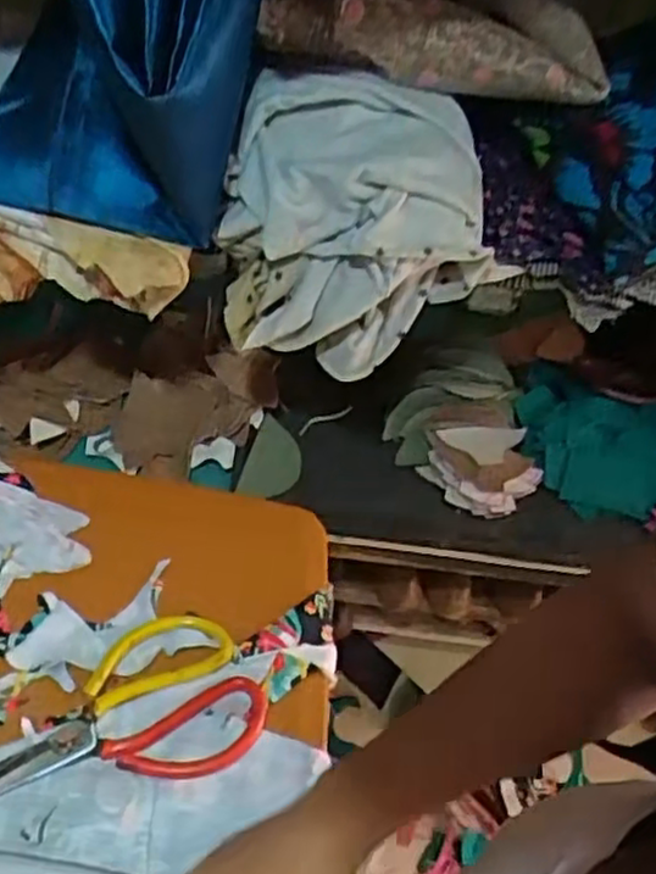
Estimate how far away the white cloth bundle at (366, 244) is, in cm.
61.7
